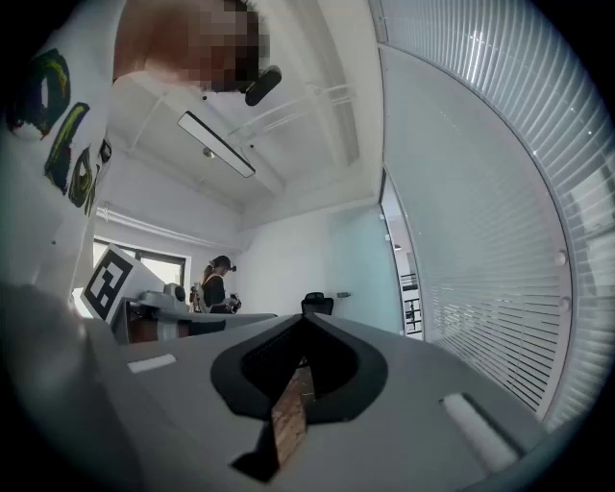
Which one is farther, camera-wise: the spot at pixel [268, 221] or the spot at pixel [312, 244]?

It's the spot at pixel [268, 221].

Which one is farther, camera-wise: the spot at pixel [296, 238] or the spot at pixel [344, 303]?

It's the spot at pixel [296, 238].

is the spot at pixel [256, 282] further away than 130 cm from cam

Yes.

How far away does the spot at pixel [278, 169] sit from the point where this was shot? No need to be exact.

Estimated at 273 cm.

Is the spot at pixel [185, 242] less than 100 cm away from where the picture was taken?

No.

